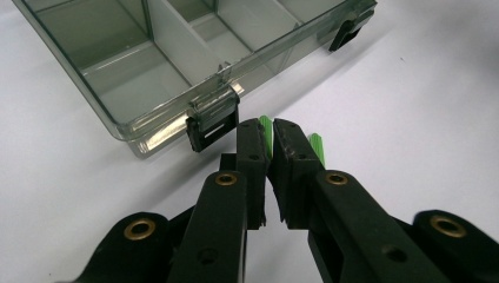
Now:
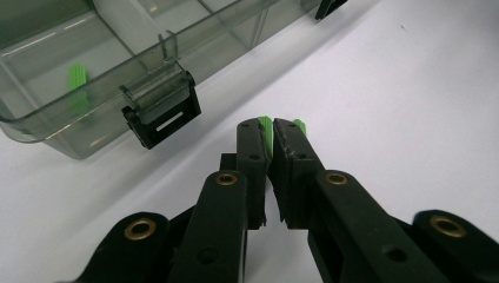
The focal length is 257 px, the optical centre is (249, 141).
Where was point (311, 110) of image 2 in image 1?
[325, 126]
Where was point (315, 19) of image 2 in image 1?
[329, 51]
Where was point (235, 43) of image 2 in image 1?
[267, 71]
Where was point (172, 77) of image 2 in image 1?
[225, 96]
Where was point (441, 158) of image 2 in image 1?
[435, 170]
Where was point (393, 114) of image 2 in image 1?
[394, 132]
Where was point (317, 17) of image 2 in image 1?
[330, 49]
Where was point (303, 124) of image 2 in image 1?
[319, 137]
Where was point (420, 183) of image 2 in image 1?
[417, 190]
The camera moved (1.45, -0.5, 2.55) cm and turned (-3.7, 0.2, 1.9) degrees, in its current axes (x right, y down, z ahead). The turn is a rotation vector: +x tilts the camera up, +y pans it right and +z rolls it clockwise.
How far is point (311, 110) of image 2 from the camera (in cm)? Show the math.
In image 1: (325, 126)
Lens distortion: small
Corrected for the turn = (325, 126) rotated by (3.7, -0.2, -1.9) degrees = (324, 107)
Disparity in x = 324 - 311 = 13 px
Pixels from centre = 324 - 249 = 75 px
Depth = (focal length * move right - pixels from centre * move ahead) / disparity = (257 * 1.45 - 75 * 2.55) / 13 = (372.65 - 191.25) / 13 = 181.4 / 13 = 14.0 cm
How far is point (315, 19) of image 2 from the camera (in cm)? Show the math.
In image 1: (329, 51)
Lens distortion: small
Corrected for the turn = (329, 51) rotated by (3.7, -0.2, -1.9) degrees = (327, 29)
Disparity in x = 327 - 315 = 12 px
Pixels from centre = 327 - 249 = 78 px
Depth = (focal length * move right - pixels from centre * move ahead) / disparity = (257 * 1.45 - 78 * 2.55) / 12 = (372.65 - 198.9) / 12 = 173.75 / 12 = 14.5 cm
